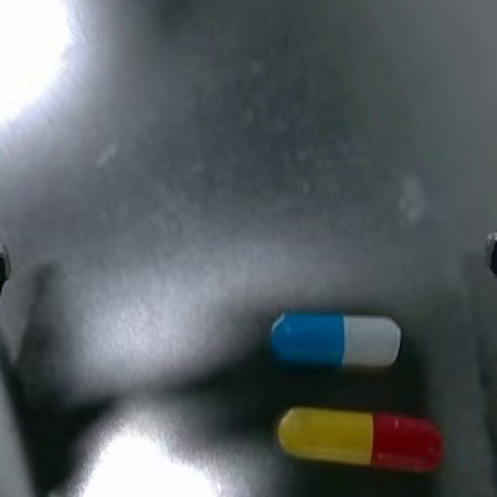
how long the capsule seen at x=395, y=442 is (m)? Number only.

0.025

